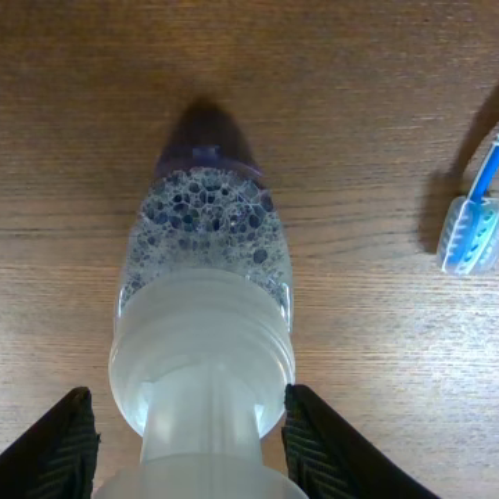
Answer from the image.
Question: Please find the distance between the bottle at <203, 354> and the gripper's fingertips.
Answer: approximately 1.3cm

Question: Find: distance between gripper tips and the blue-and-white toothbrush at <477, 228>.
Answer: approximately 16.6cm

